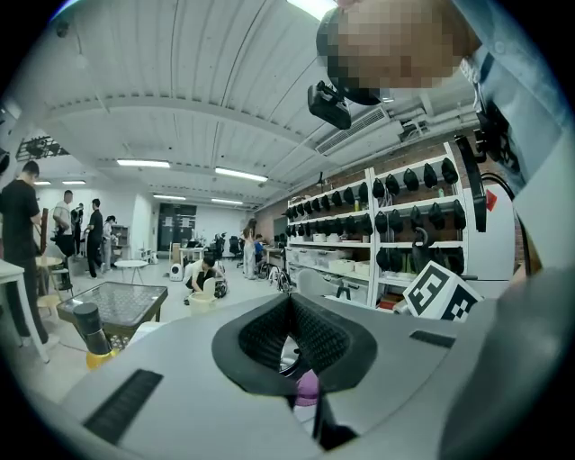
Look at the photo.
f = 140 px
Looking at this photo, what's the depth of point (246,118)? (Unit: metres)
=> 1.644
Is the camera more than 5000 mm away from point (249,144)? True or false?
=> false
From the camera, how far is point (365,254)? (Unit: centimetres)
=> 221.4
